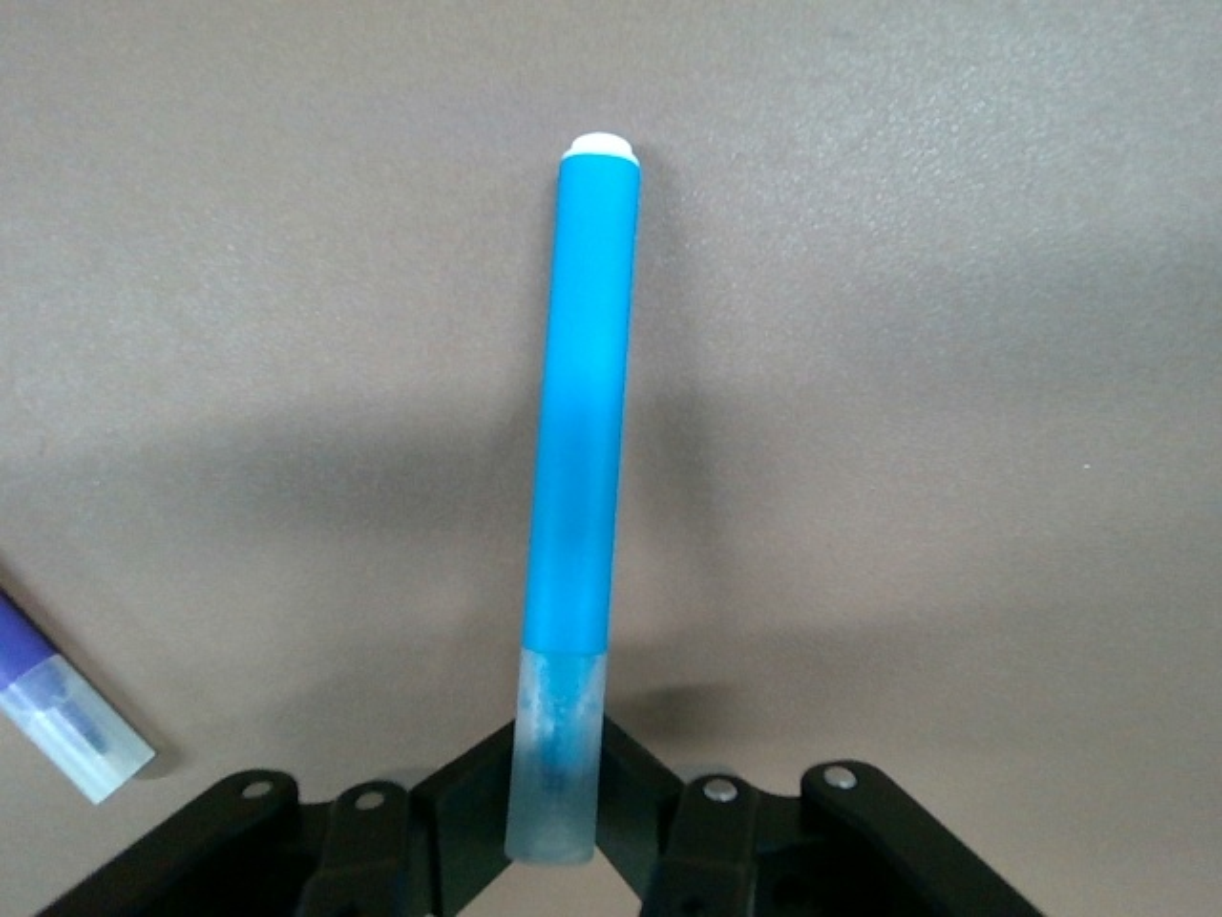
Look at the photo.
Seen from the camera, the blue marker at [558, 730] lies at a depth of 12.8 cm.
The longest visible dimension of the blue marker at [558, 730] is 12.9 cm.
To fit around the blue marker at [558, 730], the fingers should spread 1.5 cm.
